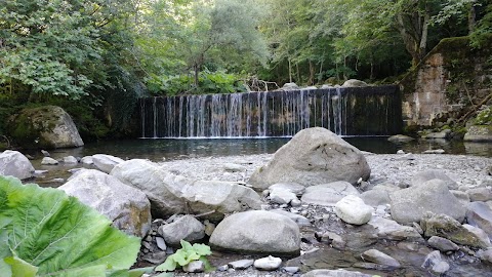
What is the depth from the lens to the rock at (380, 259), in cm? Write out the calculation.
Edges: (361, 253), (400, 265)
Real size across the line of sight ≈ 35.3 cm
Apparent size = √((400 - 361)² + (265 - 253)²) = 41 px
Focal length ≈ 390 px
Distance from the camera = focal length × real size / apparent size = 390 × 35.3 / 41 = 335.8 cm
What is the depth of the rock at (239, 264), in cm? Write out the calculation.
Edges: (228, 264), (252, 264)
Real size across the line of sight ≈ 21.2 cm
Apparent size = 252 - 228 = 24 px
Distance from the camera = focal length × real size / apparent size = 390 × 21.2 / 24 = 344.5 cm
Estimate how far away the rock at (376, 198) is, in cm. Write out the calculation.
Edges: (363, 200), (389, 194)
Real size across the line of sight ≈ 34.8 cm
Apparent size = √((389 - 363)² + (200 - 194)²) = 27 px
Distance from the camera = focal length × real size / apparent size = 390 × 34.8 / 27 = 502.7 cm
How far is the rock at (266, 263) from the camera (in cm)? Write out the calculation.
Edges: (253, 263), (281, 263)
Real size across the line of sight ≈ 23.6 cm
Apparent size = 281 - 253 = 28 px
Distance from the camera = focal length × real size / apparent size = 390 × 23.6 / 28 = 328.7 cm
